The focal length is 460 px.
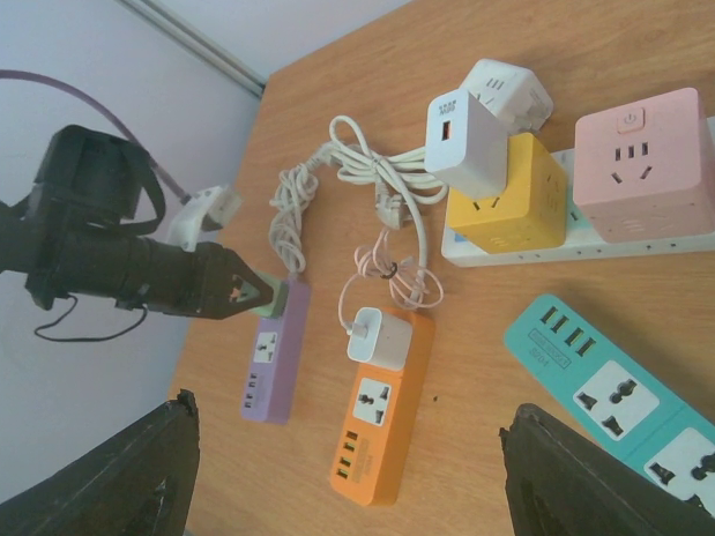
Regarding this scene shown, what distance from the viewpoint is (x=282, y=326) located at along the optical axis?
0.498 m

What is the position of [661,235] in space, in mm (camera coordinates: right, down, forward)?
(180, -19, 269)

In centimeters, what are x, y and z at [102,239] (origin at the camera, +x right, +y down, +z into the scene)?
(-20.0, -2.2, 34.9)

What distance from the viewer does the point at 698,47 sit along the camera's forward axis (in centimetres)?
32.4

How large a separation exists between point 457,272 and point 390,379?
11.0 centimetres

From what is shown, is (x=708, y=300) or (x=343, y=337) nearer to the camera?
(x=708, y=300)

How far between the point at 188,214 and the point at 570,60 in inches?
14.44

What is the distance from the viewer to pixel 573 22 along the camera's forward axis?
0.403m

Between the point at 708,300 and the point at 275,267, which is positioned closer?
the point at 708,300

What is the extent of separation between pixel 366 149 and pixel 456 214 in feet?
0.699

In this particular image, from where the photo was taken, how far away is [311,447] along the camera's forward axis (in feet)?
1.474

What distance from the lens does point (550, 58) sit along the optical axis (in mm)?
407

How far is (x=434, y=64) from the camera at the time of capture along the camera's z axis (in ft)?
1.678

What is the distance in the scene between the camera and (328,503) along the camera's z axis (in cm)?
41.2

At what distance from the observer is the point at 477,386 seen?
0.353 meters

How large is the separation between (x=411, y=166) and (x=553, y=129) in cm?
13.8

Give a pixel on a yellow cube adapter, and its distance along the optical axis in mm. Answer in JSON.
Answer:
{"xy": [497, 207], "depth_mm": 289}

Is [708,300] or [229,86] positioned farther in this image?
[229,86]

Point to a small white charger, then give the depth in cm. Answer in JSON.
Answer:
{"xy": [373, 337], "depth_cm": 34.5}
